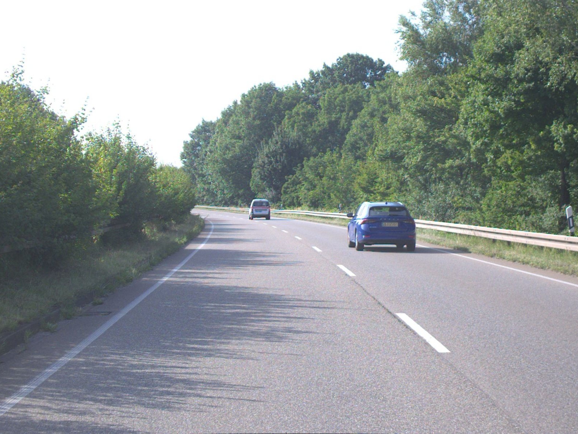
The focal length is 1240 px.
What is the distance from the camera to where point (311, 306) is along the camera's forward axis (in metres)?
17.4

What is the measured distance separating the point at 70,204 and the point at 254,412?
10.1m

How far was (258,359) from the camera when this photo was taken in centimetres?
1174

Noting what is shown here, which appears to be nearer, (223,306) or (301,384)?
(301,384)

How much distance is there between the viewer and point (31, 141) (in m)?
17.9

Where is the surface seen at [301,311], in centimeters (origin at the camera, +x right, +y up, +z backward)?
(18, -127, -1677)

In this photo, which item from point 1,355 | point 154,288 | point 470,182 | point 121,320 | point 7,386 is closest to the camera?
point 7,386

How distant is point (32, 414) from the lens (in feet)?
28.7

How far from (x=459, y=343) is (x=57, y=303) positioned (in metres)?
5.21

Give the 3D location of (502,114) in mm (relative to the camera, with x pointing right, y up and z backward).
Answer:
(6491, 3111, -37676)

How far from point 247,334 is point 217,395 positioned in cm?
429

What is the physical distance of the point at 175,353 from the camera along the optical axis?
40.1ft

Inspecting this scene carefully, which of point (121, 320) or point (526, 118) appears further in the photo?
point (526, 118)

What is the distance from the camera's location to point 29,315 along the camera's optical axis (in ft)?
45.6

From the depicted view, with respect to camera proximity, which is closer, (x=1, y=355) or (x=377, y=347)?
(x=1, y=355)

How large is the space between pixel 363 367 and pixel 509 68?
93.6ft

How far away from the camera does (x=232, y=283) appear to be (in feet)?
71.8

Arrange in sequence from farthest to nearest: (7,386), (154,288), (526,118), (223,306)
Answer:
(526,118) > (154,288) > (223,306) > (7,386)

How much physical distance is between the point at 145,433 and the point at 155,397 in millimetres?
1389

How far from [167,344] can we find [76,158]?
900 cm

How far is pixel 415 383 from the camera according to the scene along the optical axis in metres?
10.3

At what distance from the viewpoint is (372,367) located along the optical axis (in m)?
11.3

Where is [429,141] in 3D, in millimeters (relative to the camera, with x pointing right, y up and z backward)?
(6354, 3398, -56032)
